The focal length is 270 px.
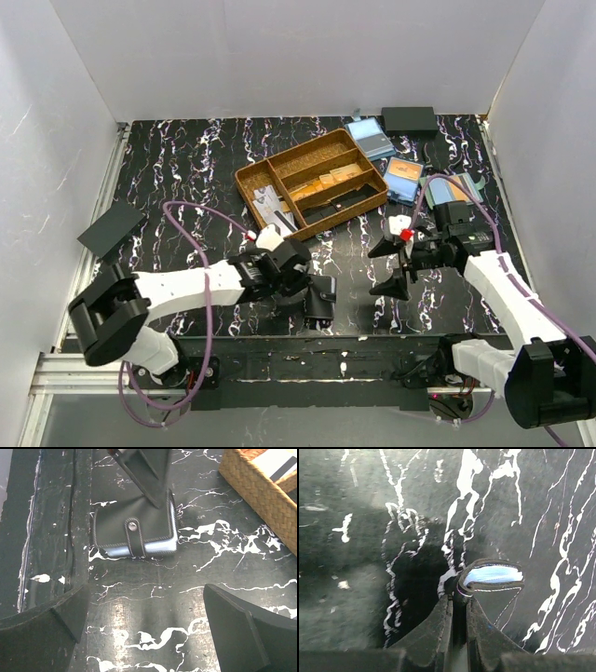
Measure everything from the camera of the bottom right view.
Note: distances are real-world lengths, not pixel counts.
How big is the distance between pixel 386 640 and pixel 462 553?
3.31 inches

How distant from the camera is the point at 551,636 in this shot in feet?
1.062

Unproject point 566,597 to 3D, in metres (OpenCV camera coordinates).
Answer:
(0.138, 0.043, 0.307)

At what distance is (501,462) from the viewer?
19.0cm

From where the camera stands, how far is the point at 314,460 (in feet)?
0.445

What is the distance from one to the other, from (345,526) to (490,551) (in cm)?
11.1

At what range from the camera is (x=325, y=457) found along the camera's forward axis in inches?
5.40

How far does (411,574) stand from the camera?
0.188 meters

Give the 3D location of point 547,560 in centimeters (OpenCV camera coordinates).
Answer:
(9.7, 0.0, 26.0)

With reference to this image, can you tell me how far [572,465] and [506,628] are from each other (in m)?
0.162

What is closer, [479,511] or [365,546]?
[365,546]

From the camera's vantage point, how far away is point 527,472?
206mm

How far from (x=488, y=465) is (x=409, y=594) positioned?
0.104m

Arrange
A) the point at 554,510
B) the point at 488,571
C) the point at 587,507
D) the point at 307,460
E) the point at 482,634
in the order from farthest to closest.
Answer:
1. the point at 587,507
2. the point at 554,510
3. the point at 488,571
4. the point at 307,460
5. the point at 482,634

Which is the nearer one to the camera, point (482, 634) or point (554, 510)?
point (482, 634)

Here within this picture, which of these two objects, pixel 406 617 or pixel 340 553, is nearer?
pixel 340 553

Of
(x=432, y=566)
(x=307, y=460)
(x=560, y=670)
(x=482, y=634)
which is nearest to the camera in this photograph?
(x=560, y=670)

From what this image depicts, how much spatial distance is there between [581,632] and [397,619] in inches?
11.27

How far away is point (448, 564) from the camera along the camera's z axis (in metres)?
0.201

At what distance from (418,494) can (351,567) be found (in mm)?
59

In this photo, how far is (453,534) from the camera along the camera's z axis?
0.633ft

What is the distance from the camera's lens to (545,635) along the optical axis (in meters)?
0.318

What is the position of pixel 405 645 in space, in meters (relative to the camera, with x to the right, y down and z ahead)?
(-0.013, 0.026, 0.083)
